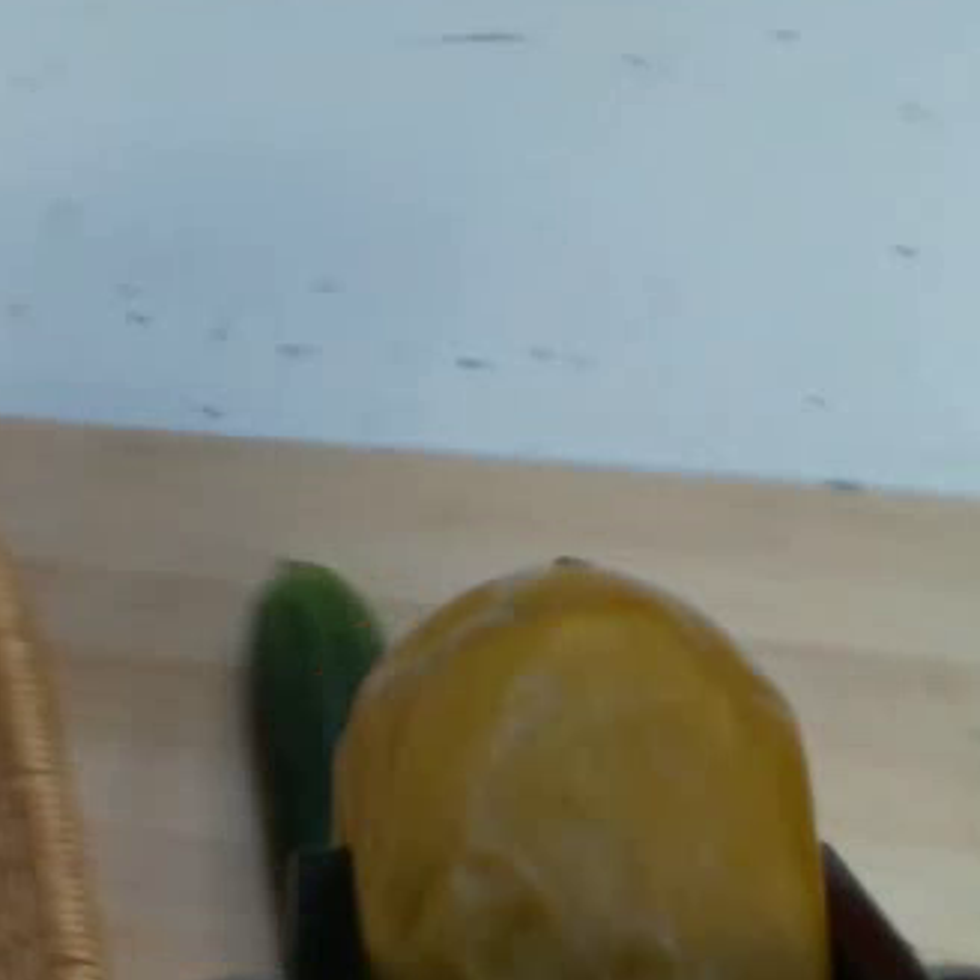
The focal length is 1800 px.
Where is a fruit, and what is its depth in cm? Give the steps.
Pixel: (587, 900)
Endpoints: (361, 919), (822, 879)
Apparent size = √((822 − 361)² + (919 − 879)²) = 463 px
Actual size ≈ 3.9 cm
Distance from the camera = focal length × actual size ÷ apparent size = 1800 × 3.9 ÷ 463 = 15.2 cm
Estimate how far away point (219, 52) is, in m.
0.58
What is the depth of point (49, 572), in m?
0.51
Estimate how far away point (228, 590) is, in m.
0.49
